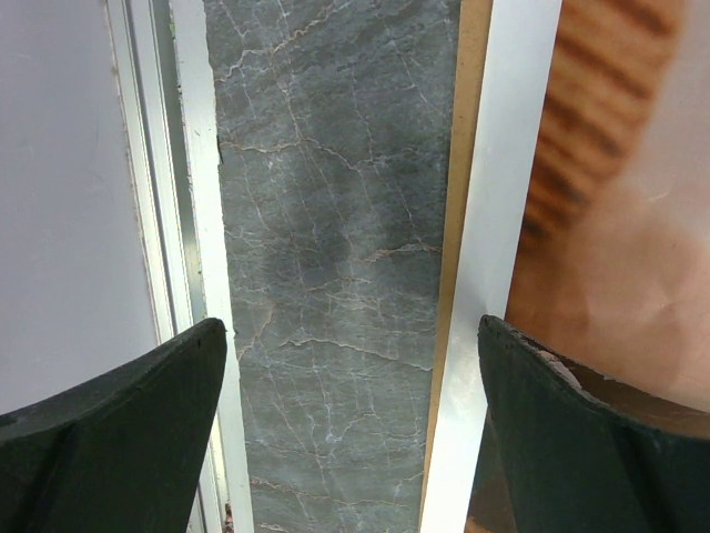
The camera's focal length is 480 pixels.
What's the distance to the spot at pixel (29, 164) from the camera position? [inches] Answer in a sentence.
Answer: The distance between the lens and the spot at pixel (29, 164) is 7.5 in.
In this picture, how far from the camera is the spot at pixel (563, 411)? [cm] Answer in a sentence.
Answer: The distance between the lens and the spot at pixel (563, 411) is 8.9 cm.
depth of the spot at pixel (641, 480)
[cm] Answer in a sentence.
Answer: From the viewpoint of this photo, the spot at pixel (641, 480) is 6.4 cm away.
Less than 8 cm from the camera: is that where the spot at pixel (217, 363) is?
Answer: No.
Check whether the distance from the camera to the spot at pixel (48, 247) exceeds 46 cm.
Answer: No.
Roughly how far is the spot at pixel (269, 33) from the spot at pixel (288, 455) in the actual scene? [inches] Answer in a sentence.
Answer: The spot at pixel (269, 33) and the spot at pixel (288, 455) sit about 6.3 in from each other.
